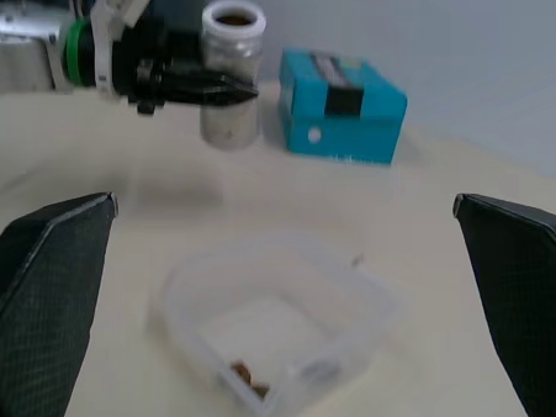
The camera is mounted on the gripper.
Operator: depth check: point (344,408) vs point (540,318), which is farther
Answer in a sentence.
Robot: Point (344,408) is further.
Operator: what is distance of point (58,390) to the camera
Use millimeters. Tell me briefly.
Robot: 71 mm, roughly.
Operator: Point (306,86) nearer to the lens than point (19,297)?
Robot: no
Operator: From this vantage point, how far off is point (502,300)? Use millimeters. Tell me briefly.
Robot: 86 mm, roughly.
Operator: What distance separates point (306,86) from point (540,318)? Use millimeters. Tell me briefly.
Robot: Looks like 477 mm.
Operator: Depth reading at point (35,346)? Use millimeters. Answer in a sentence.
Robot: Point (35,346) sits about 64 mm away.
